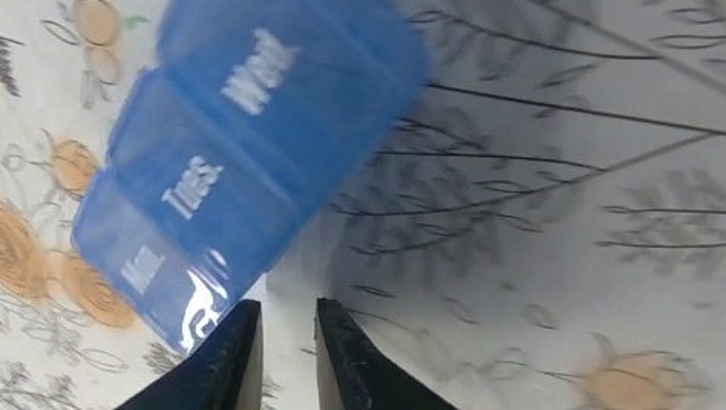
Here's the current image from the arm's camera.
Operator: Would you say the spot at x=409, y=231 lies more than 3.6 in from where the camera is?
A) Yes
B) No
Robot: A
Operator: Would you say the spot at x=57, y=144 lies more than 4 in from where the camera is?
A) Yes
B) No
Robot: A
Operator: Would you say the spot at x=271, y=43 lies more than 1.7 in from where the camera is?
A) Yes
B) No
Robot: A
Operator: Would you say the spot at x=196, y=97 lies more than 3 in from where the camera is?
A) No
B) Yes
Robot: B
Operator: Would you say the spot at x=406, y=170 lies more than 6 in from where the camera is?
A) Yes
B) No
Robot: B
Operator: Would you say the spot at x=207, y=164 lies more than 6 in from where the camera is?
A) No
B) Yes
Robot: A
